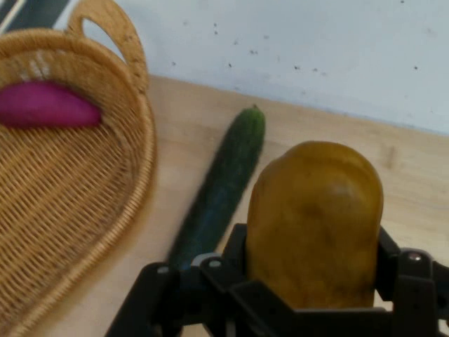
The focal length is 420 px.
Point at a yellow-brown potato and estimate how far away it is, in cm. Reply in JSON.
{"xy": [317, 201], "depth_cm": 14.5}
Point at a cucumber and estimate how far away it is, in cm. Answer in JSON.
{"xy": [212, 208], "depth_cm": 37.1}
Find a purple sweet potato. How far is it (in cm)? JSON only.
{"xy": [30, 104], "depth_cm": 41.1}
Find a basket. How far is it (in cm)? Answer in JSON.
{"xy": [75, 184], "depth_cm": 42.5}
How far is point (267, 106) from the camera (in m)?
0.45
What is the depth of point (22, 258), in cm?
40.4
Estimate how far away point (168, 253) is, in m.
0.40
